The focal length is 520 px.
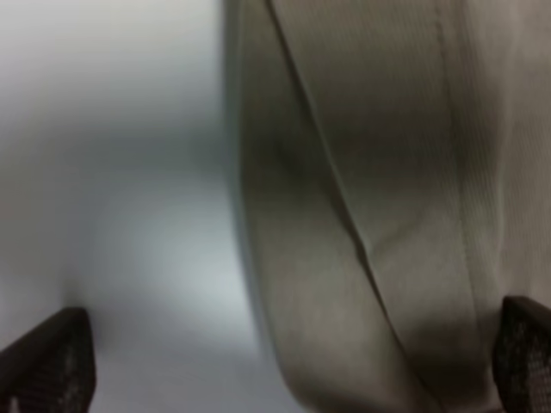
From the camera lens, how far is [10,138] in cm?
10.4

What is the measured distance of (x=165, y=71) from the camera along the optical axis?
9.9 centimetres

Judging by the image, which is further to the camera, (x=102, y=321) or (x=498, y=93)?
(x=102, y=321)

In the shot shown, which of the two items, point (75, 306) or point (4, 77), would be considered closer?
point (4, 77)

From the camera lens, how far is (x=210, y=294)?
5.11 inches

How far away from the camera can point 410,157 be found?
0.359ft

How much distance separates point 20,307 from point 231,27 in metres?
0.082

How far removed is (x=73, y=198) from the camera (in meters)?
0.112

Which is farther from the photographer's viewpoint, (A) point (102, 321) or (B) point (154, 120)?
(A) point (102, 321)

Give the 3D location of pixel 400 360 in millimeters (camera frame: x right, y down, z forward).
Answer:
(30, 37, 126)

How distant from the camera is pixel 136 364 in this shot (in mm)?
138

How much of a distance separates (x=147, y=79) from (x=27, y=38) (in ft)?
0.072

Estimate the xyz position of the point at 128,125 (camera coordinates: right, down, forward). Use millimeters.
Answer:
(-30, -16, 105)

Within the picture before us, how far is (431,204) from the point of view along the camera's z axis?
0.113 m

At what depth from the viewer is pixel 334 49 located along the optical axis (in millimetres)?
100

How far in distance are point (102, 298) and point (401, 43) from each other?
89 mm

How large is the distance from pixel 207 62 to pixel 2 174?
0.048 metres

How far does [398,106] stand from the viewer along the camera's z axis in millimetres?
105

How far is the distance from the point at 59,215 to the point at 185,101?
3.8 cm

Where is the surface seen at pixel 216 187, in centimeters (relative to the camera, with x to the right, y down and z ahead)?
(-1.3, -0.4, 11.4)
